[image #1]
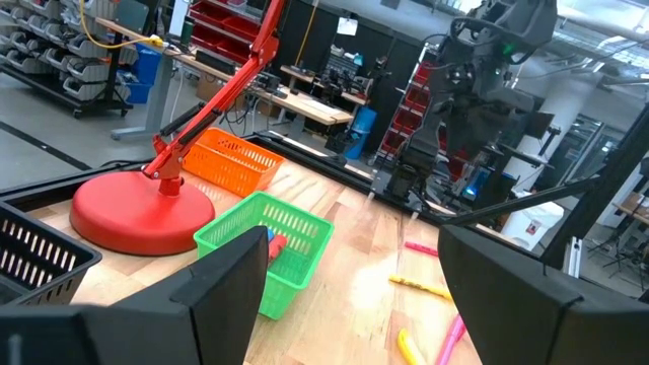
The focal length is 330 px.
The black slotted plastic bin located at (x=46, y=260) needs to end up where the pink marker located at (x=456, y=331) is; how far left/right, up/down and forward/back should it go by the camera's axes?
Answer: right: 14.9 in, down: 4.9 in, forward: 6.3 in
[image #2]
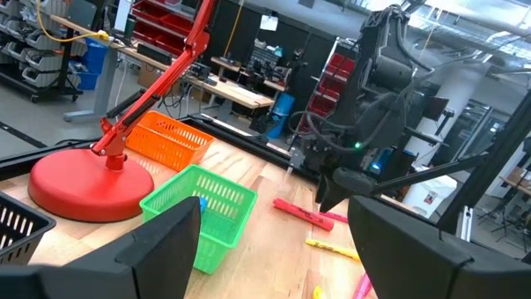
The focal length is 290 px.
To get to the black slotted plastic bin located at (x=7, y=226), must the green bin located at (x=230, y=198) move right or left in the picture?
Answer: left
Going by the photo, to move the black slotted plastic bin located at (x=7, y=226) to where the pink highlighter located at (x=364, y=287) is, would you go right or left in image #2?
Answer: right
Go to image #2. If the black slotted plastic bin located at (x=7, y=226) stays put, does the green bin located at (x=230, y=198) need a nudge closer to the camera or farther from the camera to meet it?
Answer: closer
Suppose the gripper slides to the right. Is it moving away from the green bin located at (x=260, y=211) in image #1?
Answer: yes
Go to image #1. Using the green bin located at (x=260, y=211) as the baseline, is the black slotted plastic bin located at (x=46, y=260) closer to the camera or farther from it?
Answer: closer
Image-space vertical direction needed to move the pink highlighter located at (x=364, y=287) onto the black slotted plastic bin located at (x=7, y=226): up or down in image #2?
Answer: up
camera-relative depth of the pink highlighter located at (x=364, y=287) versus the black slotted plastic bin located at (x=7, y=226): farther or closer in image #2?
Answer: farther
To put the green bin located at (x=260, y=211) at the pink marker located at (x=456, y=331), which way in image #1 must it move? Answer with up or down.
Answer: down
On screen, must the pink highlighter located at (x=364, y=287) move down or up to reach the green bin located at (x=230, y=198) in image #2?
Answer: up
